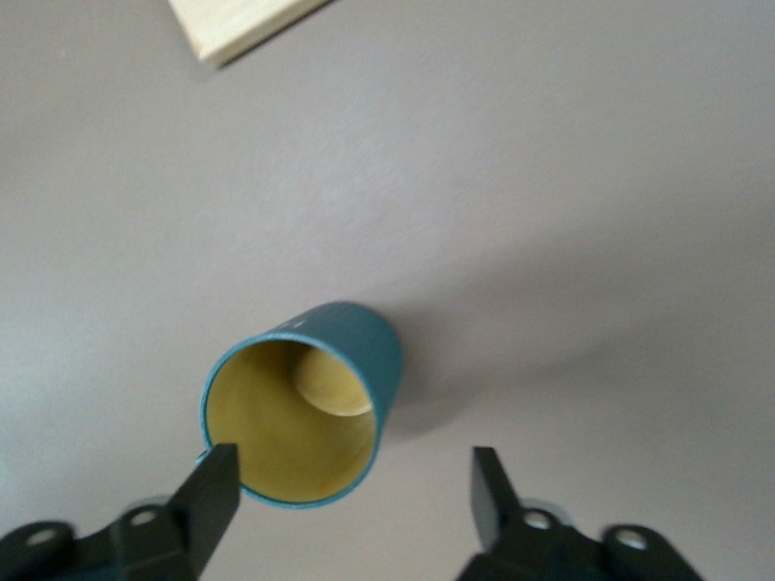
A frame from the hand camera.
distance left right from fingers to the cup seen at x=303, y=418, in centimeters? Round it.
Left: 4 cm
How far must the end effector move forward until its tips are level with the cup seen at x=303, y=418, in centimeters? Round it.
10 cm
